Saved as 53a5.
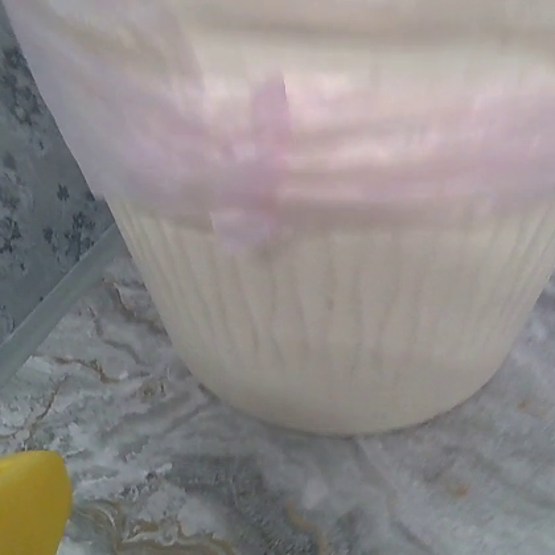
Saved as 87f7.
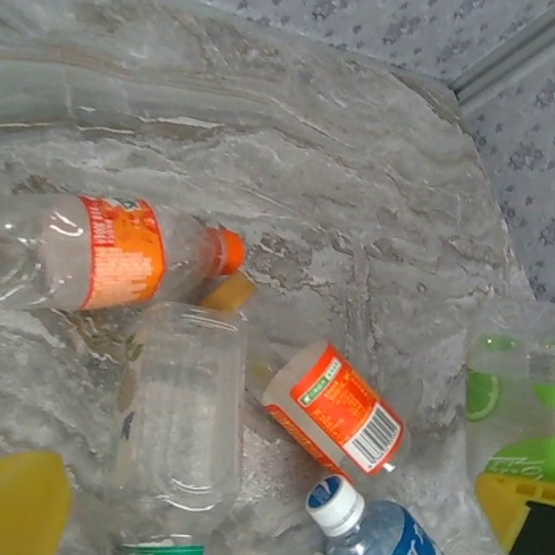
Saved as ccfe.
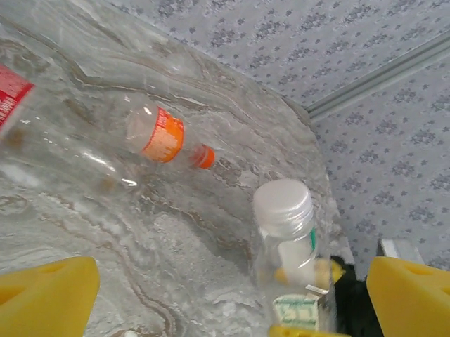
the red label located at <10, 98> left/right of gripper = Left
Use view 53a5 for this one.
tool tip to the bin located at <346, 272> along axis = 0.07 m
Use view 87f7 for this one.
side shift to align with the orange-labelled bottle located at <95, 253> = 0.11 m to the left
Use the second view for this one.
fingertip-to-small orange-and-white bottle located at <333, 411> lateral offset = 0.01 m to the right
